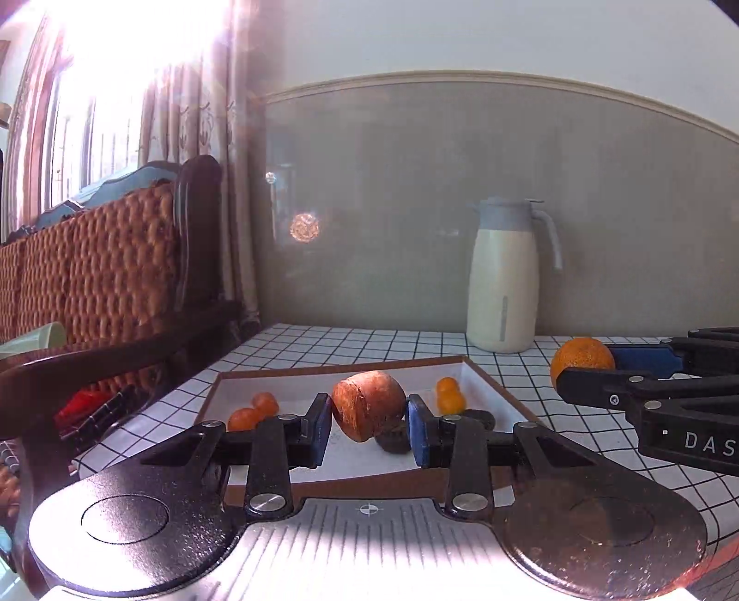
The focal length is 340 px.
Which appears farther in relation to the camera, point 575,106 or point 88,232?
point 88,232

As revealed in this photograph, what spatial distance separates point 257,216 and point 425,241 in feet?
1.30

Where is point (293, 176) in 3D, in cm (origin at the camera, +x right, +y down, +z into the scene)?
(-17.1, -32.2, 72.8)

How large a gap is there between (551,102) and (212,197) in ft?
2.54

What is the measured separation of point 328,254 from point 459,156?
0.36 m

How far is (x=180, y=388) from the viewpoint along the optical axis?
455mm

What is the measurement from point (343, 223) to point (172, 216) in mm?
376

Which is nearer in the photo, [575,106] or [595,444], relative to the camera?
[595,444]

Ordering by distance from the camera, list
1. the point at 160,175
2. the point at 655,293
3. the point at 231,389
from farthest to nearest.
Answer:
the point at 160,175 > the point at 655,293 > the point at 231,389

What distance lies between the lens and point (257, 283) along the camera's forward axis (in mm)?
813

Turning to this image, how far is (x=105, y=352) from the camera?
37.9 cm

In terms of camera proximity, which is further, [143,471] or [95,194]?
[95,194]

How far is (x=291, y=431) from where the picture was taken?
0.10 meters

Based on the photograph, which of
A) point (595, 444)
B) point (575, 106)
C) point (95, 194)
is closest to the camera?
point (595, 444)

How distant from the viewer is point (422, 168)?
0.66m

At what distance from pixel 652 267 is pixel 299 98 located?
2.970 feet

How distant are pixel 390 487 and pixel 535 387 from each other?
0.31 metres

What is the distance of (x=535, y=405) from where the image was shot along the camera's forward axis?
1.330ft

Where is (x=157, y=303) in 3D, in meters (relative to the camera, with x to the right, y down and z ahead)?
(-0.432, -0.031, 0.614)

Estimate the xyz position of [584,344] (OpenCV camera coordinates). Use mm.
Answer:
(117, 14, 161)

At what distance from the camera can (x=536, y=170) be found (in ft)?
2.00

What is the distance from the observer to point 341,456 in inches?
12.90

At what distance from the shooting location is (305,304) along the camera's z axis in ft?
2.62
